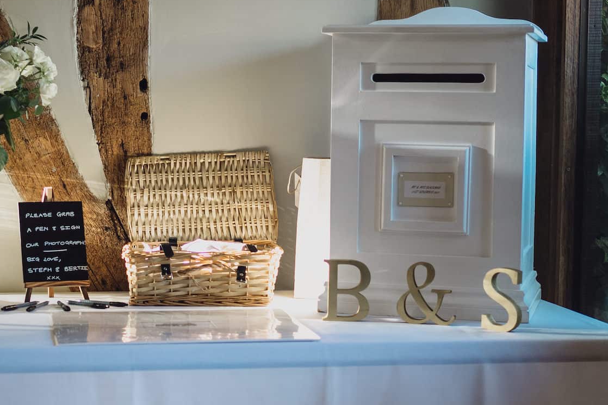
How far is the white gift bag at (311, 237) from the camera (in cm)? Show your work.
Edges: (309, 157), (309, 299)
True span ≈ 36.5 cm
Apparent span = 299 - 157 = 142 px
Focal length ≈ 880 px
Depth = focal length * true span / apparent span = 880 * 36.5 / 142 = 226.2 cm
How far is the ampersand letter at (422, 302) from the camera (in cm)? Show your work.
Edges: (423, 261), (423, 323)
True span ≈ 13.4 cm
Apparent span = 323 - 261 = 62 px
Depth = focal length * true span / apparent span = 880 * 13.4 / 62 = 190.2 cm
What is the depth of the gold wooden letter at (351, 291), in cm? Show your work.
Edges: (346, 259), (346, 321)
True span ≈ 13.7 cm
Apparent span = 321 - 259 = 62 px
Depth = focal length * true span / apparent span = 880 * 13.7 / 62 = 194.5 cm
